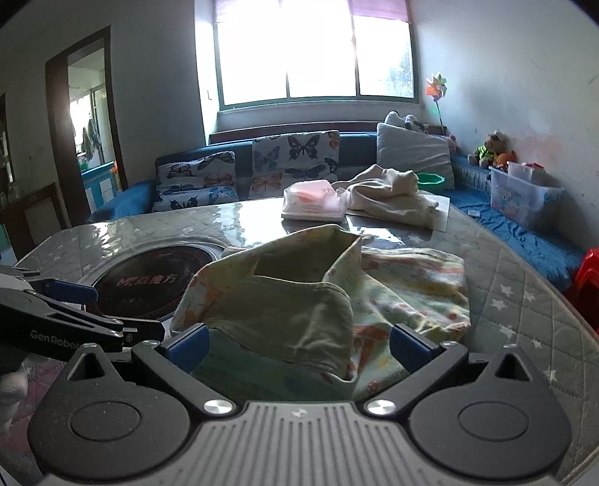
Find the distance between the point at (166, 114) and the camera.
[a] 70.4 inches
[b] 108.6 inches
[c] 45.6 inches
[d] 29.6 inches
a

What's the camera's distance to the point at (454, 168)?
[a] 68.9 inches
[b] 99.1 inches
a

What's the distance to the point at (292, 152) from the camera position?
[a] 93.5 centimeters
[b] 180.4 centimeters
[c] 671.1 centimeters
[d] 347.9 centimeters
b

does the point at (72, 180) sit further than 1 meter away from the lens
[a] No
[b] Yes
b

